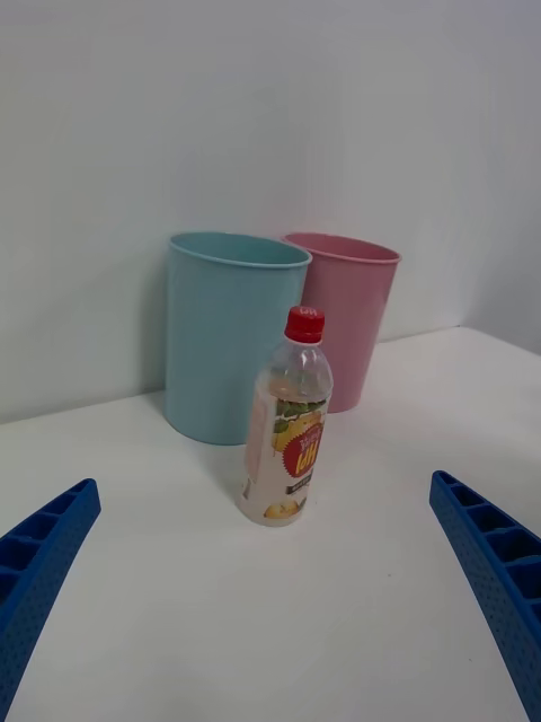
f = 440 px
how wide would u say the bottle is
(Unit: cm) 6.6 cm.
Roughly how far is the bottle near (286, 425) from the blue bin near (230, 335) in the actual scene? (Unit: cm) 13.3 cm.
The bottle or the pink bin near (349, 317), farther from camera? The pink bin.
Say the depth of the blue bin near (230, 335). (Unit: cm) 46.6 cm.
